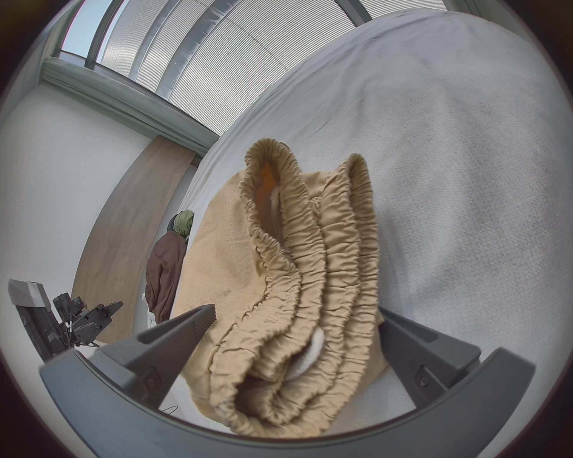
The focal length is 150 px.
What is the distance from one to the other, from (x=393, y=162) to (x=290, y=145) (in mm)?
145

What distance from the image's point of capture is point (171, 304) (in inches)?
13.57

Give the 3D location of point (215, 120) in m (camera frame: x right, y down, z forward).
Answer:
(-0.573, -0.875, 1.025)

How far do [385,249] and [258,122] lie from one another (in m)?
0.460

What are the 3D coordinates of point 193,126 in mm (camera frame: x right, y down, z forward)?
(-732, -806, 971)

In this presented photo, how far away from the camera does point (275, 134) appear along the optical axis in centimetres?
25.5

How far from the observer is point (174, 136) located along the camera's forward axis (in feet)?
3.205

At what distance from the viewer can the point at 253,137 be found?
346mm

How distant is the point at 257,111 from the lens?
19.47 inches

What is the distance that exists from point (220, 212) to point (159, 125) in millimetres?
1401

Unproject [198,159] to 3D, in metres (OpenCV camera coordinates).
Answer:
(-0.786, -0.626, 1.208)

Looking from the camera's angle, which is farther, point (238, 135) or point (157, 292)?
point (238, 135)

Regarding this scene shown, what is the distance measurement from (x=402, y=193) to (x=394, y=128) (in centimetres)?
6.3

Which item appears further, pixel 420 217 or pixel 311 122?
pixel 311 122

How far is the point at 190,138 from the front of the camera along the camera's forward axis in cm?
104.0

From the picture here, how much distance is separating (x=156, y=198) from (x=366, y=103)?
121.2 centimetres

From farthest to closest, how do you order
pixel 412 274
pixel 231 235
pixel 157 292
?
pixel 157 292 > pixel 231 235 > pixel 412 274

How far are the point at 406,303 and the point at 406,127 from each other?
0.124 metres

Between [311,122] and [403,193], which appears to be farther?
[311,122]

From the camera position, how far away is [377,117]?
11.1 cm

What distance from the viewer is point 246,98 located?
908 millimetres

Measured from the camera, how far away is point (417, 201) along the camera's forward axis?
7.3cm

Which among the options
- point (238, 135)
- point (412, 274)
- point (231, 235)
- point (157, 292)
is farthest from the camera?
point (238, 135)
